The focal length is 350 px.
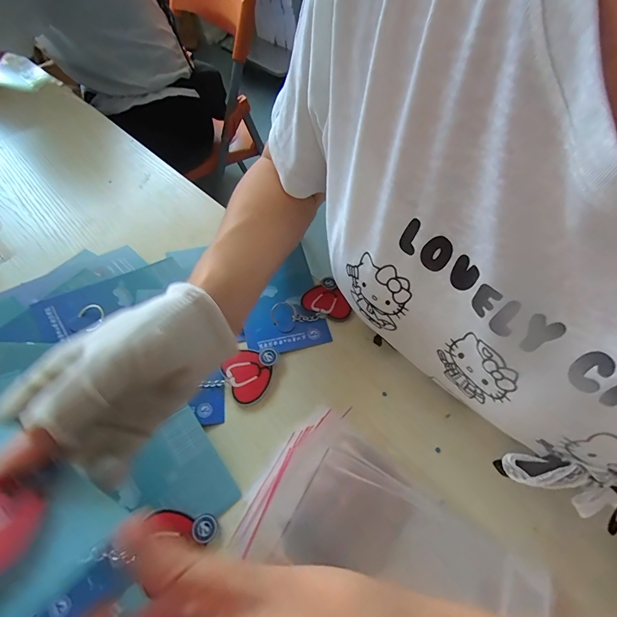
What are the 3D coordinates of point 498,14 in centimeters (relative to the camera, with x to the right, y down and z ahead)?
(7.3, -11.2, 13.5)

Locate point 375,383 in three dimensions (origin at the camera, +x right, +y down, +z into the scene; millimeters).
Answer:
(59, 65, 309)

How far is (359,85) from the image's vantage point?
0.648 feet

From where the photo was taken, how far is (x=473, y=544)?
0.240 meters

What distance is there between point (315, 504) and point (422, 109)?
25.9 cm

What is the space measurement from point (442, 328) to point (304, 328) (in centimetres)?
14.8

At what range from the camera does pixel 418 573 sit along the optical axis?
231mm

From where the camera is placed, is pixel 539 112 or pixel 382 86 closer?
pixel 539 112

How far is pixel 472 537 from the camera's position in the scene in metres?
0.243

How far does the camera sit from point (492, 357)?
0.643 feet

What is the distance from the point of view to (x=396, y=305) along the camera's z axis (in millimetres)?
231

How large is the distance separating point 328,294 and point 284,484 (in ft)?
0.585

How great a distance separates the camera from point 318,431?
0.286 meters

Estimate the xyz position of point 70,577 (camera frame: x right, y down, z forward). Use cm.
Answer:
(-9.0, 10.2, 13.3)

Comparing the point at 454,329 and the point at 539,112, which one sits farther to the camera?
the point at 454,329

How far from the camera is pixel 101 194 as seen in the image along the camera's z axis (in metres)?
0.484

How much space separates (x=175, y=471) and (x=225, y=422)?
0.050 meters

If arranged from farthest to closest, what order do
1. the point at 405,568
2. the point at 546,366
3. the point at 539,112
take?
the point at 405,568, the point at 546,366, the point at 539,112

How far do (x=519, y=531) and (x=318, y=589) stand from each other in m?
0.192

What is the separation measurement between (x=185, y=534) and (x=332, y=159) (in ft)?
0.904

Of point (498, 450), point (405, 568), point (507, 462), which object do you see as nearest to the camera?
point (507, 462)

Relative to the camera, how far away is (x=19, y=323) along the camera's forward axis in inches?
12.03

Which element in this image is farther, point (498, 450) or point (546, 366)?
point (498, 450)
